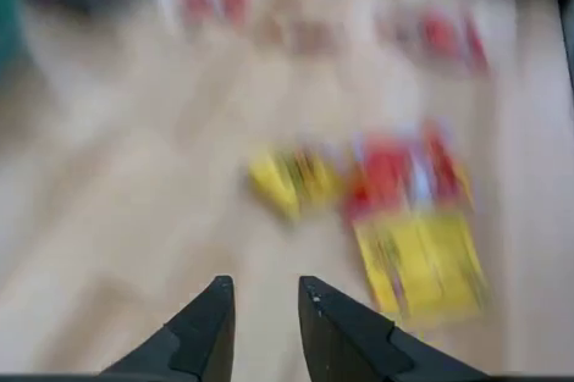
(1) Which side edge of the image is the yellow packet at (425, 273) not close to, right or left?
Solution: Left.
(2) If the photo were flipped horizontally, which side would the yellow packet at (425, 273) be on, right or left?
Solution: Left.
